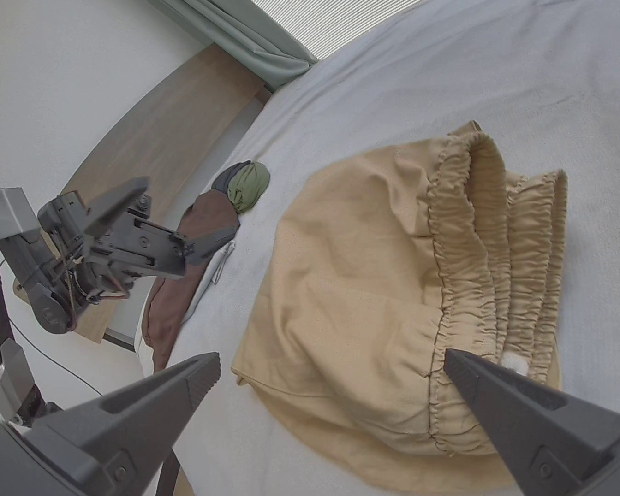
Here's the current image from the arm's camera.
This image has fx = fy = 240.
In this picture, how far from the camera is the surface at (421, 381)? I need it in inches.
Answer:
3.7 in
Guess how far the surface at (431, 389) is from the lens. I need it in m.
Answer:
0.090 m
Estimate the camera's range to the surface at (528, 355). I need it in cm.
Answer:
8.7 cm
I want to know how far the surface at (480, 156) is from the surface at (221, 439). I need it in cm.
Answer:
33.4 cm
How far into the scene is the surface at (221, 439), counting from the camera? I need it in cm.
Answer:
21.1 cm
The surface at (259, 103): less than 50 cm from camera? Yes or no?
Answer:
no
